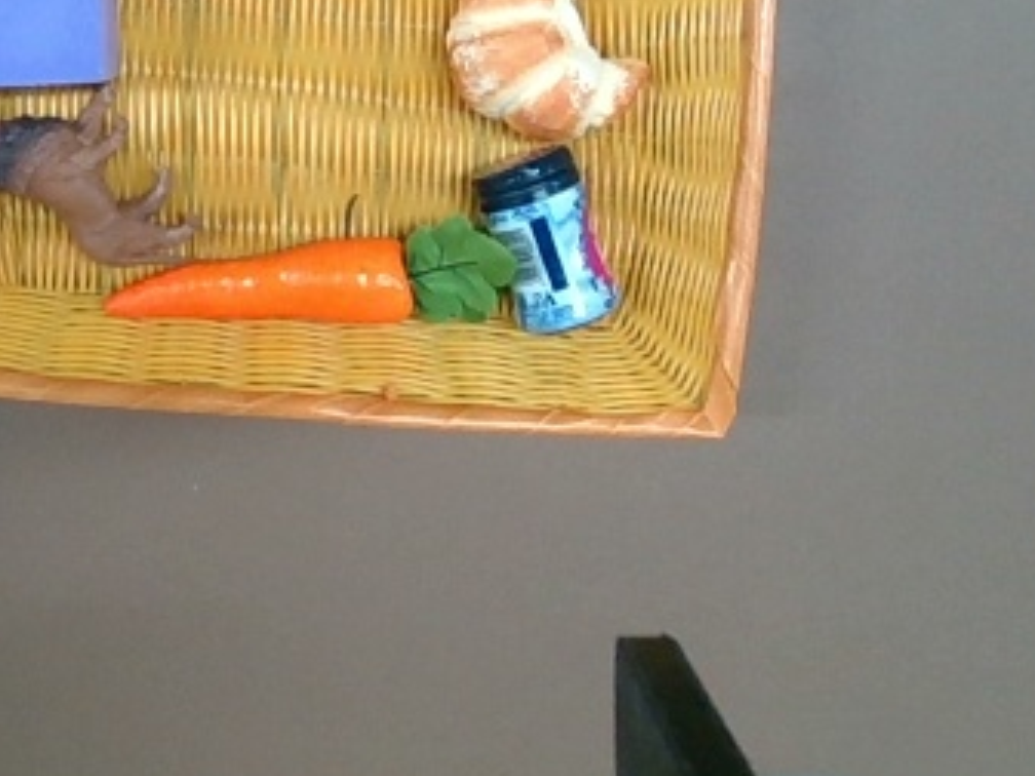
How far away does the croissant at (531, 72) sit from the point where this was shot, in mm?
The camera sees the croissant at (531, 72) at a depth of 518 mm.
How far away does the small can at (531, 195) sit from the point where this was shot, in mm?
The camera sees the small can at (531, 195) at a depth of 527 mm.
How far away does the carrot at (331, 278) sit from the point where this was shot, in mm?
The camera sees the carrot at (331, 278) at a depth of 545 mm.
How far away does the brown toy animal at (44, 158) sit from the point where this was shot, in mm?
The camera sees the brown toy animal at (44, 158) at a depth of 536 mm.
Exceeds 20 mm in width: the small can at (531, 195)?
yep
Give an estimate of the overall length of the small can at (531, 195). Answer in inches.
Lengthwise, the small can at (531, 195) comes in at around 3 in.
